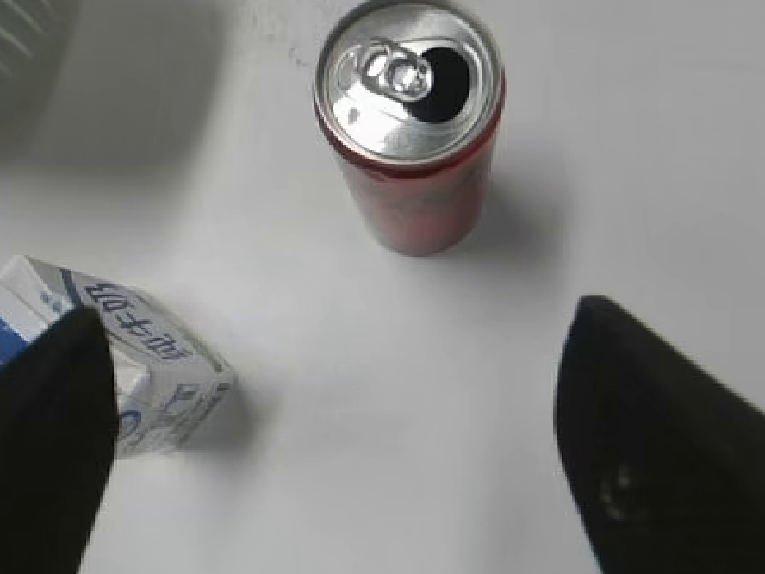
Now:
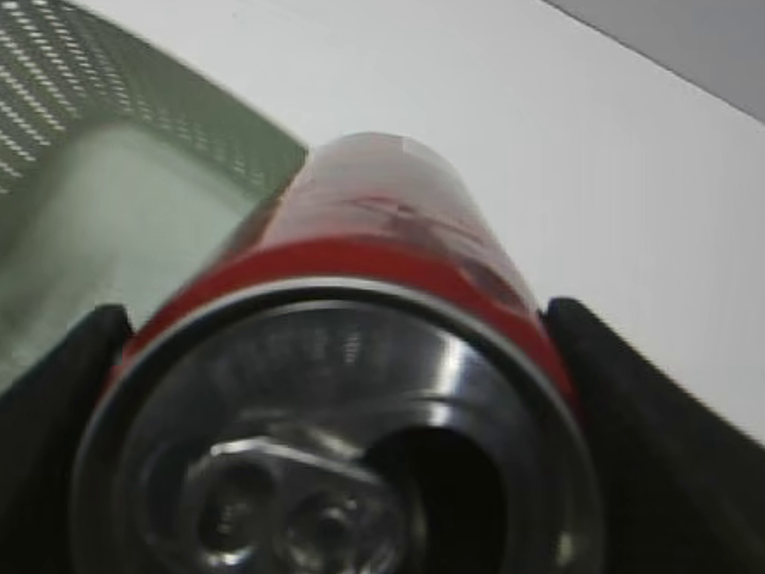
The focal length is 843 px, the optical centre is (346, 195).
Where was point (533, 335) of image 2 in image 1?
on the gripper
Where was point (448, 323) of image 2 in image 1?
moved
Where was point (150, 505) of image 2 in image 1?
moved
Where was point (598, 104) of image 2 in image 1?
out of view
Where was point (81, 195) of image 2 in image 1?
out of view
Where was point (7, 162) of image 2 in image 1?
out of view
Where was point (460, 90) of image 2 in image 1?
out of view
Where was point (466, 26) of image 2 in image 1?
out of view
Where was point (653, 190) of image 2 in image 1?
out of view
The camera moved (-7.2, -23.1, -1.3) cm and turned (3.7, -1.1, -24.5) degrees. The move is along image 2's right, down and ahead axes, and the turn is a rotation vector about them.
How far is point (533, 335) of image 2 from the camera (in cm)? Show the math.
In image 1: it moves with the camera, so can't triangulate
Estimated depth ≈ 8.9 cm
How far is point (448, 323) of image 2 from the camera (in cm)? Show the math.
In image 1: it moved, so can't triangulate
Estimated depth ≈ 8.2 cm
